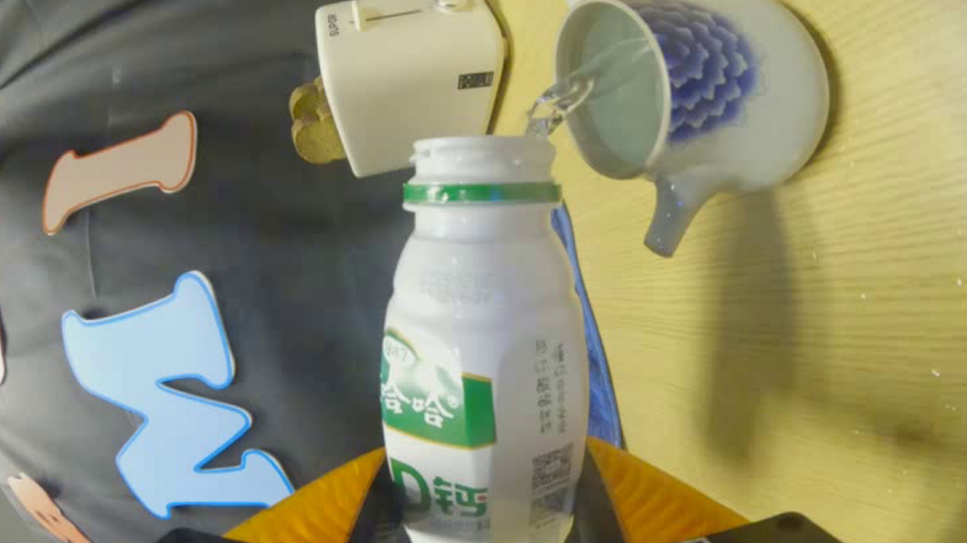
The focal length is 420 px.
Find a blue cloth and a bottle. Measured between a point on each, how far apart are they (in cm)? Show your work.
Blue cloth: pixel (606, 412), depth ≈ 32.4 cm
Bottle: pixel (481, 359), depth ≈ 8.9 cm
Gap across the image ≈ 16.3 cm
Depth gap = 32.4 - 8.9 = 23.5 cm
Distance = sqrt(gap across the image^2 + depth gap^2) = sqrt(16.3^2 + 23.5^2) = 28.6 cm
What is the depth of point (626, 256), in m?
0.283
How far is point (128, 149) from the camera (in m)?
0.436
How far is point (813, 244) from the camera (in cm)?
13.7
